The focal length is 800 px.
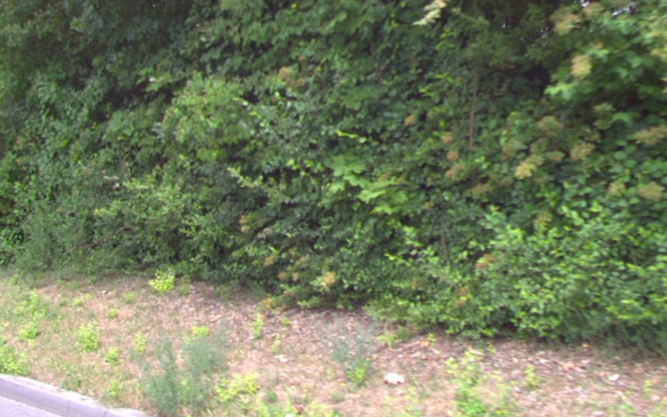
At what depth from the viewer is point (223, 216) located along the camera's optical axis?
24.2 feet

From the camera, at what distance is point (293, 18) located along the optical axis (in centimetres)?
649

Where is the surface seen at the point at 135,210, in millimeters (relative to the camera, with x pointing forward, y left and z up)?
(7977, 1996, -18)

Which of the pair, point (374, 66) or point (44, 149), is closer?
point (374, 66)

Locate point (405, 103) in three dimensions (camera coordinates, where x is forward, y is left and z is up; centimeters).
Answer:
(596, -53, 76)

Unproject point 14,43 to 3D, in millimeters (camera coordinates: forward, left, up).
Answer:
(9352, 3806, 1912)

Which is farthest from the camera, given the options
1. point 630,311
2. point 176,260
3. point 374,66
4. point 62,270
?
point 62,270

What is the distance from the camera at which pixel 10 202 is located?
10.8m

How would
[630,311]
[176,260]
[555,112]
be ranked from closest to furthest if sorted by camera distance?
[630,311] < [555,112] < [176,260]

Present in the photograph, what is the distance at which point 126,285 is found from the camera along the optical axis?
8618 millimetres

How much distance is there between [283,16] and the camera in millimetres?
6631

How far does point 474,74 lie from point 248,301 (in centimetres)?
302

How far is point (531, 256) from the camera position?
5.29m

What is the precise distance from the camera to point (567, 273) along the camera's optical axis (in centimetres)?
528

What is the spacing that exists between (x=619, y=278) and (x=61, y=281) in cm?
664

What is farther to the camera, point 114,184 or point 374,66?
point 114,184

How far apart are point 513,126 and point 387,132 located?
1.05m

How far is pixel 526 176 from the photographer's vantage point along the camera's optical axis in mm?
5533

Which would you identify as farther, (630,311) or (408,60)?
(408,60)

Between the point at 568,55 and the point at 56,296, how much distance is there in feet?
19.2

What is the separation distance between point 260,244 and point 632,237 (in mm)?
3318

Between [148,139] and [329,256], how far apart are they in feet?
8.99

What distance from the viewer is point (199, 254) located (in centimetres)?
844
